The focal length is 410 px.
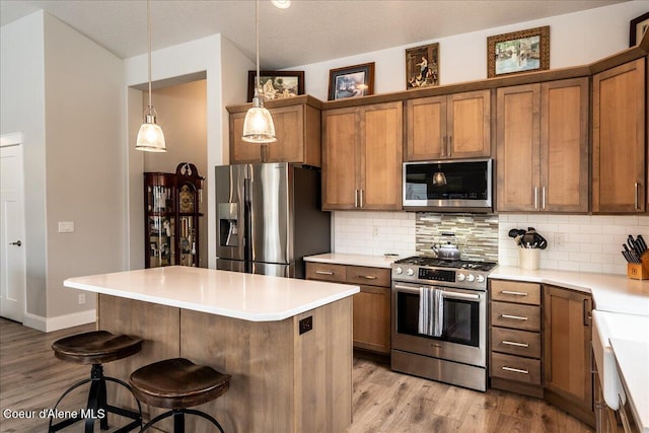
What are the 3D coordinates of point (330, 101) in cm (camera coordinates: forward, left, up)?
(418, -6, 117)

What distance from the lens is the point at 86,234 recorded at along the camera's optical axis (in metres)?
4.93

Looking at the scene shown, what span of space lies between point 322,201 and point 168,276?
189 cm

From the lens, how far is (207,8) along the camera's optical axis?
3.99 m

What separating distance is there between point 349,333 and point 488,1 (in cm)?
291

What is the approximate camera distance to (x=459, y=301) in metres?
3.22

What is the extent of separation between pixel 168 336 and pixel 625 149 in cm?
315

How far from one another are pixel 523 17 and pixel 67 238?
5225 millimetres

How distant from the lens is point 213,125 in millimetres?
4488

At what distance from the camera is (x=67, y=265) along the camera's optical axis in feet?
15.5

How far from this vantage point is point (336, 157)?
4.18 m

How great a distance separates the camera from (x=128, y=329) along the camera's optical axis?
102 inches

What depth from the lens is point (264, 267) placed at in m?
3.99

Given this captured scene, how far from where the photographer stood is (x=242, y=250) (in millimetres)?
4090

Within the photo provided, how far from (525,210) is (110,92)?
4.94 m

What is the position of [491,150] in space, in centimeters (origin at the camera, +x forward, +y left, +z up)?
(339, -138, 55)

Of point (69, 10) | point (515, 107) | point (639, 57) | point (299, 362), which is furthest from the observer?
point (69, 10)

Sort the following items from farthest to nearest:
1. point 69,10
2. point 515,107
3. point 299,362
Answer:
point 69,10 → point 515,107 → point 299,362

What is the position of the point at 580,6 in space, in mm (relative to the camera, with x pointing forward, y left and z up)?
(3295, -2064, 1692)

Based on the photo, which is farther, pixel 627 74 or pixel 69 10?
pixel 69 10

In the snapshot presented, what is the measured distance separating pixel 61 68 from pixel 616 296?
5.62 meters

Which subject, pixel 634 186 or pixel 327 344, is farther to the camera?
pixel 634 186

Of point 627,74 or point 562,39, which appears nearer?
point 627,74
